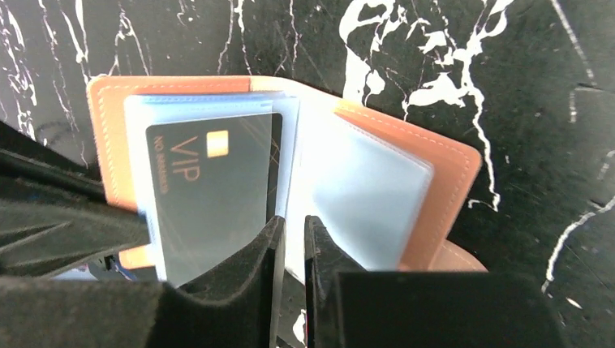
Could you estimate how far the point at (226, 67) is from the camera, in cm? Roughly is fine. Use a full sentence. The distance from the camera to the point at (226, 67) is 17 cm.
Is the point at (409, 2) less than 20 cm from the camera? yes
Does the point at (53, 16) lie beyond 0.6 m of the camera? no
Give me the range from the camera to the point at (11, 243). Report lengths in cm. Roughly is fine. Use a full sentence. Relative to the camera, the point at (11, 243) sits at a depth of 14 cm.
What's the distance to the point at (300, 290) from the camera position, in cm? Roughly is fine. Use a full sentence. Relative to the camera, the point at (300, 290) sits at a depth of 21 cm.
